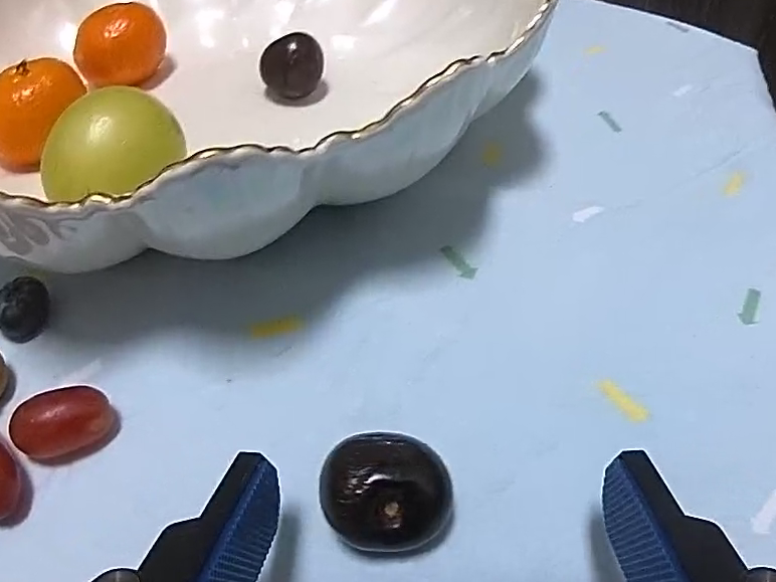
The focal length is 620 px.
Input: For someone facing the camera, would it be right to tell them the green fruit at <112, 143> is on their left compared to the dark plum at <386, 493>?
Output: no
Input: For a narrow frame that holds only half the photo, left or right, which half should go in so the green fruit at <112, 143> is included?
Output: left
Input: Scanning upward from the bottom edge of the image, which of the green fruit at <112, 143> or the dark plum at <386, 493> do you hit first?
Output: the dark plum
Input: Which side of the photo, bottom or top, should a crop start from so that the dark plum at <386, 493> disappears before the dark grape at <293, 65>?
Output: bottom
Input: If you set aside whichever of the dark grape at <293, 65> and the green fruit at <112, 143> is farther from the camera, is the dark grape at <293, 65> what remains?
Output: no
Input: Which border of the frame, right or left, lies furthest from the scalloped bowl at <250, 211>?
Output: right
